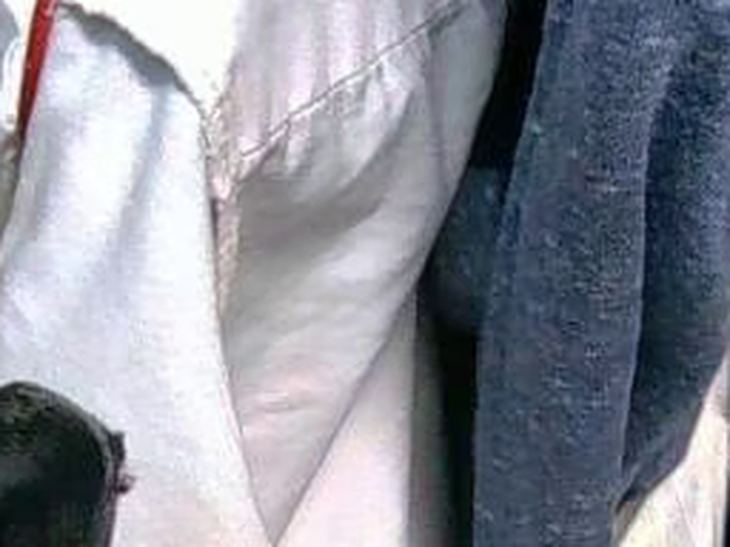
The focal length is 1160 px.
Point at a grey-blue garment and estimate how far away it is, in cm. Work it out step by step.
Position in the image: (603, 266)
Opposite edges: (481, 328), (717, 366)
Apparent size = √((717 - 481)² + (366 - 328)²) = 239 px
True size ≈ 3.8 cm
Depth = focal length × true size / apparent size = 1160 × 3.8 / 239 = 18.4 cm
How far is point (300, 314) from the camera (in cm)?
16.7
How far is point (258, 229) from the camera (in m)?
0.147
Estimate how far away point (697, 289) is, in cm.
17.2
